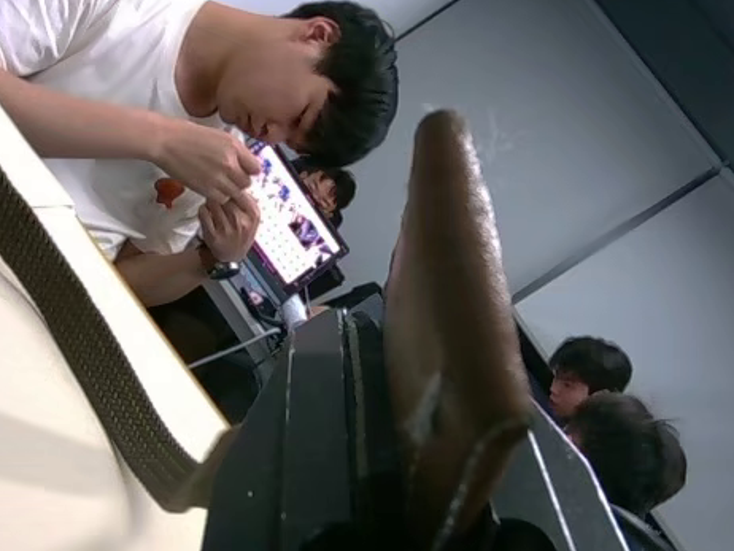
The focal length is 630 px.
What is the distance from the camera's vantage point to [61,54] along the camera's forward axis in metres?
0.80

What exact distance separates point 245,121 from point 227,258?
0.21 m

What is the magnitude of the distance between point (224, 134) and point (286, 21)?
230 millimetres

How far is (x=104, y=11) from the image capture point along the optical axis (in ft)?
2.66

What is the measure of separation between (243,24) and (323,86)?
0.15m

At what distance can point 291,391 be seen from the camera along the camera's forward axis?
0.07 meters

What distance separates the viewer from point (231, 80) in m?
0.91

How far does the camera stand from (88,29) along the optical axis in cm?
80.3

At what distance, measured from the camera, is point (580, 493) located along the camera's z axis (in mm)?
64

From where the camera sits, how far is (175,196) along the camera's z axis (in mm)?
850

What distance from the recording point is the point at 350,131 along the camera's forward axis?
898 mm

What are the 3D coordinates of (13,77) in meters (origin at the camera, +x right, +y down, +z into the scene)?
(-0.419, -0.235, 0.732)

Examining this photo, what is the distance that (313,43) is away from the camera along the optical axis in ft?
2.93

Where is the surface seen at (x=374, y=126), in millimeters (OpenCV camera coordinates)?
(9, -210, 895)

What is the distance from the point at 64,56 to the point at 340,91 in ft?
1.20

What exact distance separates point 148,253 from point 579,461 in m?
0.90

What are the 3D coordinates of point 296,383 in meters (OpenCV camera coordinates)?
(-0.008, 0.012, 0.068)
